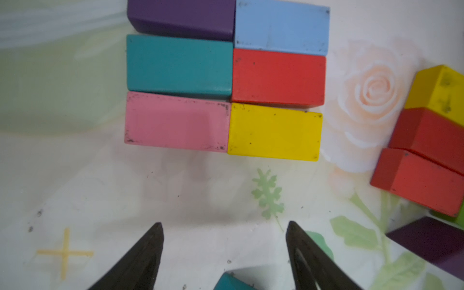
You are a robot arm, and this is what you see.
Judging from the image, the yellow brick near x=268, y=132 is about 60 millimeters long.
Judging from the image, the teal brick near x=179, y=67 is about 59 millimeters long.
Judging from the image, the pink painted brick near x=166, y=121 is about 59 millimeters long.
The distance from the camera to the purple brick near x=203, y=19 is 95 millimeters.
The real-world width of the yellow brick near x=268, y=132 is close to 29 millimeters.
